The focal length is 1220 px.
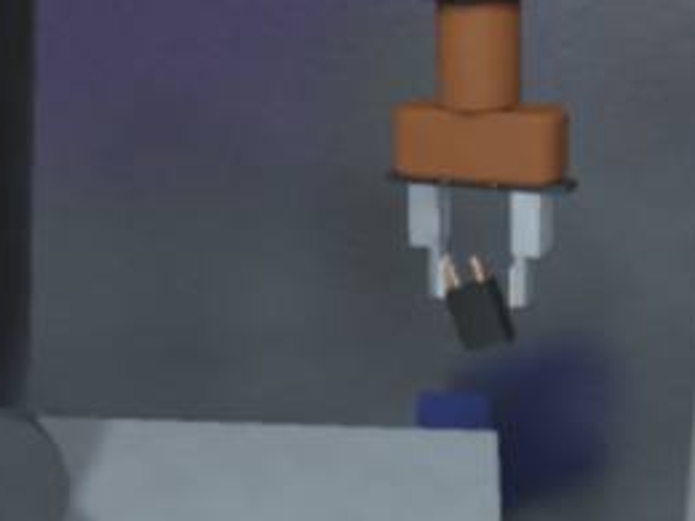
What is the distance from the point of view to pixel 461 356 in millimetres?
2689

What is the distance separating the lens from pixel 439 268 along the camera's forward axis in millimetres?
842

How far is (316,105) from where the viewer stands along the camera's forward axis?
107.31 inches

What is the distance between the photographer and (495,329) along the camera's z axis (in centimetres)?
83.1

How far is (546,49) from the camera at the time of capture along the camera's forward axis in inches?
95.44

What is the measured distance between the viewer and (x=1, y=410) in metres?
0.655
